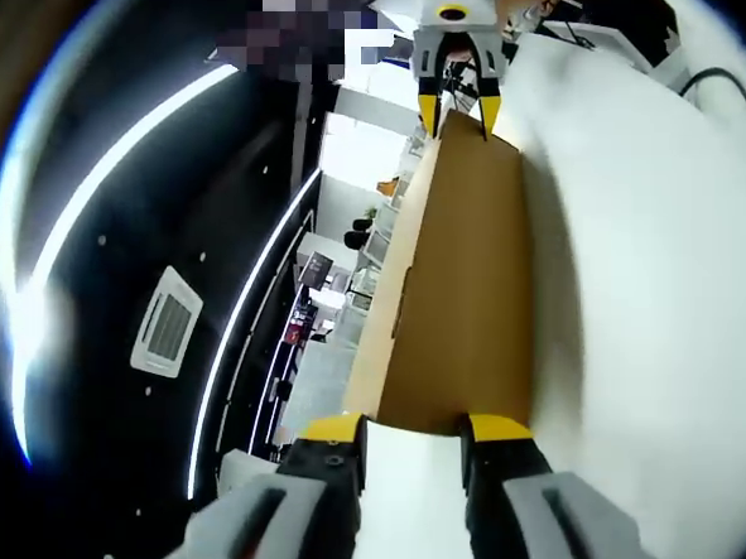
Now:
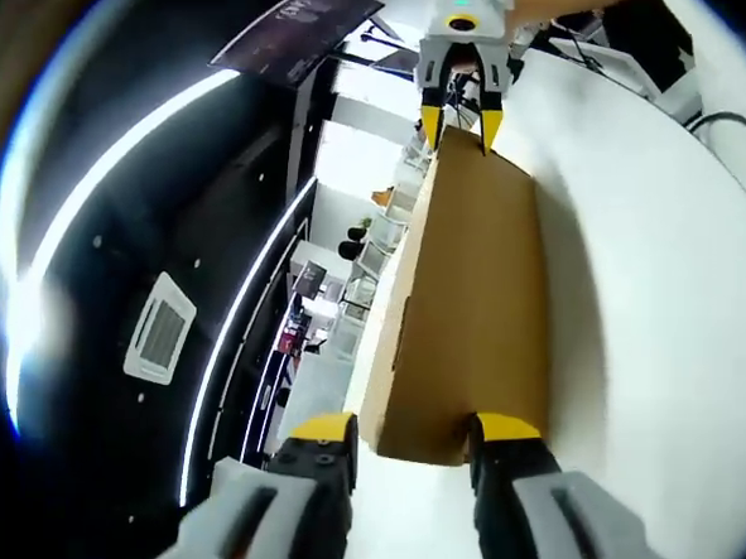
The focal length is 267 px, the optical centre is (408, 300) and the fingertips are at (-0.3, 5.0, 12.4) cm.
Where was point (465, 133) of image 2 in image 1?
[464, 116]
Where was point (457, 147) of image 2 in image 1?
[458, 132]
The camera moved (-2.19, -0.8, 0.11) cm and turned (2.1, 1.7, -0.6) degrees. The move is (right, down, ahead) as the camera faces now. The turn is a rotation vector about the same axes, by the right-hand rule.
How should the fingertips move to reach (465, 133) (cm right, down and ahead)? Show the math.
Same point in image 1: (464, 116)
Lens distortion: too large to triangulate
Estimated depth: about 23.9 cm
Right of the camera: about 6.1 cm
Down from the camera: about -17.8 cm
From the fingertips = (right, down, depth) - fingertips = (6.1, -17.8, 23.9) - (-0.3, 5.0, 12.4) = (6.4, -22.8, 11.5) cm
Between the fingers? no
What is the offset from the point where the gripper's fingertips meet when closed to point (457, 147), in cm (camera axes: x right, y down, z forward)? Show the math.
Same point in image 1: (458, 132)
Lens distortion: too large to triangulate
Estimated depth: about 22.1 cm
Right of the camera: about 4.7 cm
Down from the camera: about -14.6 cm
From the fingertips = (right, down, depth) - fingertips = (4.7, -14.6, 22.1) - (-0.3, 5.0, 12.4) = (5.0, -19.6, 9.7) cm
Between the fingers? no
